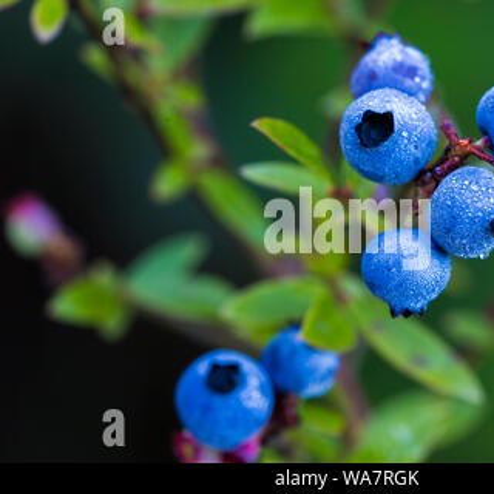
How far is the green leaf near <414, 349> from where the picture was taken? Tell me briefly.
12.5 cm or so.
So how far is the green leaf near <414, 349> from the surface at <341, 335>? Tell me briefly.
Around 1.5 cm.
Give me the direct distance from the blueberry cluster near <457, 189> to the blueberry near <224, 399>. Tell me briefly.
That's roughly 2.7 cm.
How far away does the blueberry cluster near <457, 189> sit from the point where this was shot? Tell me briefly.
That's 9.6 cm.
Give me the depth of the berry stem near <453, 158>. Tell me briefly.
Estimated at 10.0 cm.
